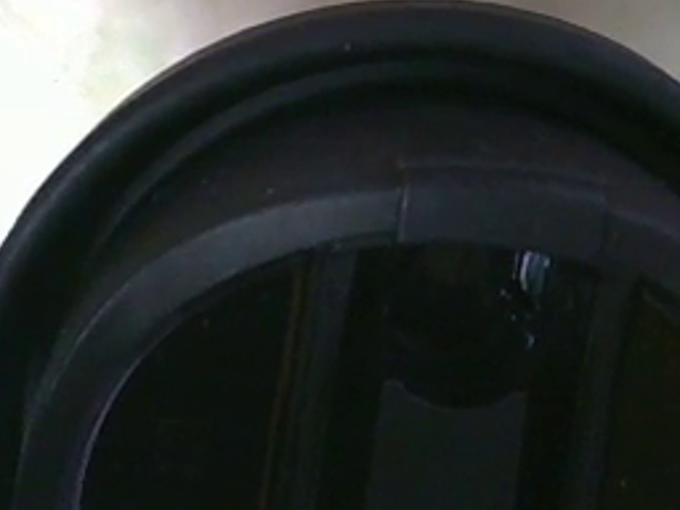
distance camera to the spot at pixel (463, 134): 9 cm
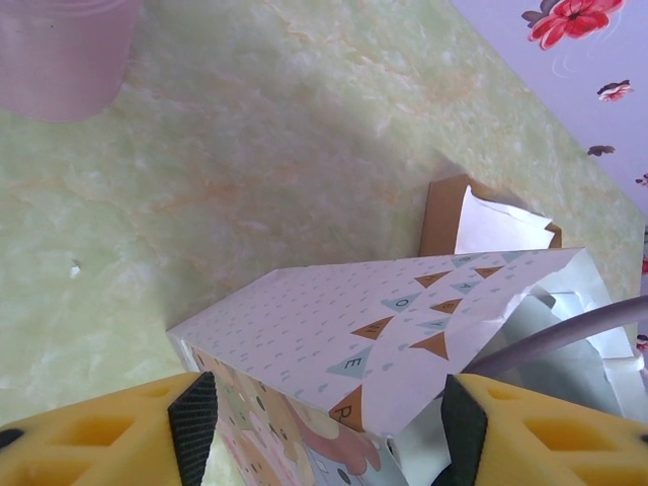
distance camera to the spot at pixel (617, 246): 77 cm
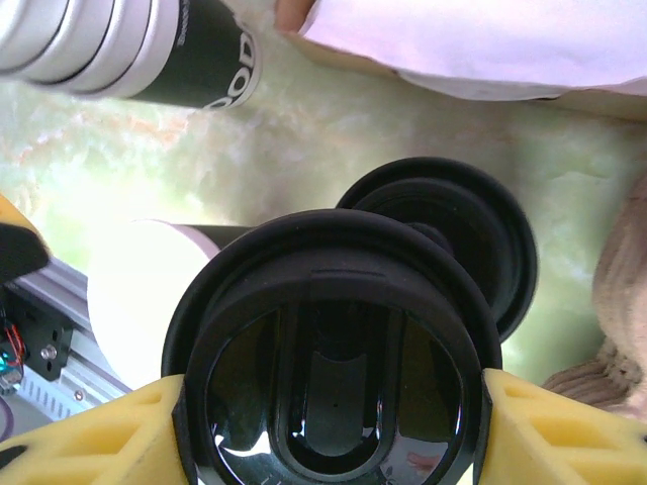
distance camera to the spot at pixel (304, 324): 9 cm
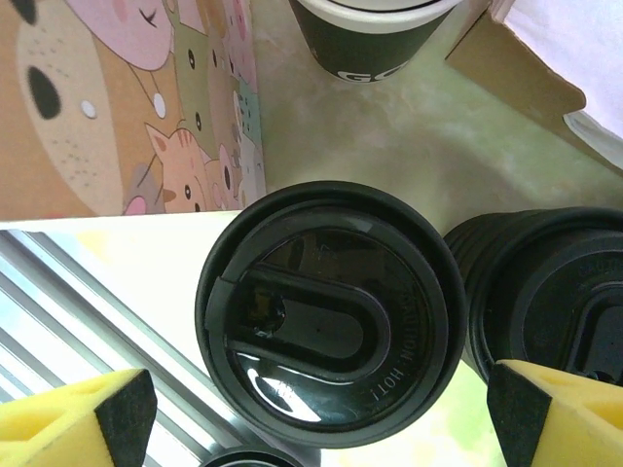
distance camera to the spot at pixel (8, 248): 24 cm
